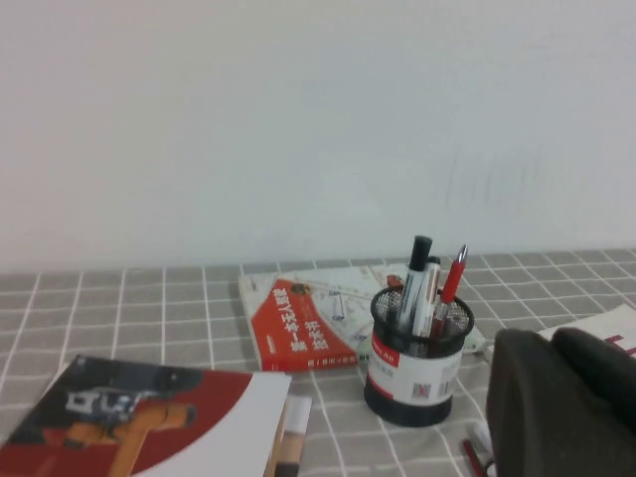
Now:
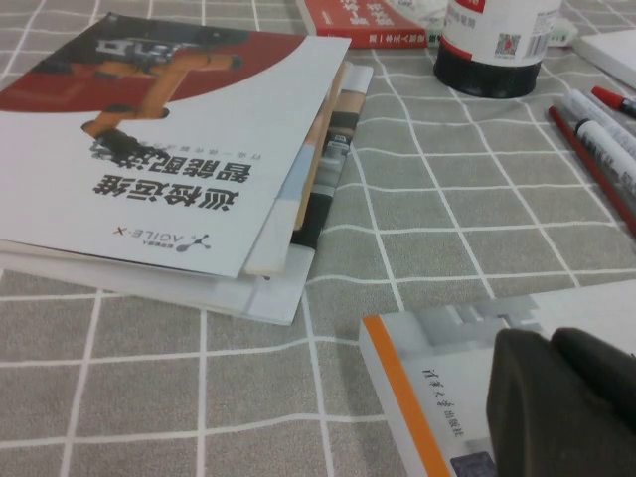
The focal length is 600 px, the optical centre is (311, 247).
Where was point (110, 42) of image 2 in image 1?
[79, 395]
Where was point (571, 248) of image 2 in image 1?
out of view
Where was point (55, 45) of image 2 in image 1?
[28, 394]
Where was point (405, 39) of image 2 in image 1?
[339, 360]
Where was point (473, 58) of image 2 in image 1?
[394, 398]
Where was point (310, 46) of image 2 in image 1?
[256, 387]
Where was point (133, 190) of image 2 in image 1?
out of view
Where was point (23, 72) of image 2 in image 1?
[3, 439]
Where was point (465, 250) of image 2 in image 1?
out of view
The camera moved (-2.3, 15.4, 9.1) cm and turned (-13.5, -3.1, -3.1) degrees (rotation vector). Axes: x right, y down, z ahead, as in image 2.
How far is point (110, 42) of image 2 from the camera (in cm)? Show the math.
Match in image 1: (79, 395)
Lens distortion: small
Without the rotation = (79, 395) rotated by (13.5, 3.1, 3.1) degrees = (118, 238)
Disparity in y = 238 - 42 = 196 px
Pixels from centre = 238 - 247 = -9 px
Depth = (focal length * move down - pixels from centre * move ahead) / disparity = (600 * 15.4 - (-9) * 9.1) / 196 = (9240 - (-81.9)) / 196 = 9321.9 / 196 = 47.6 cm
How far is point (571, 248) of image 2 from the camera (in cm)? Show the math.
Match in image 1: out of view, so can't triangulate
Depth by eye ~ 33.8 cm
